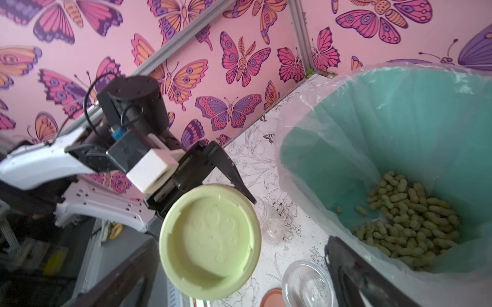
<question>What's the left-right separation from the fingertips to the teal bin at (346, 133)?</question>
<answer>17.2 centimetres to the right</answer>
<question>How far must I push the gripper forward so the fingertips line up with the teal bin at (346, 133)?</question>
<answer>21.0 centimetres</answer>
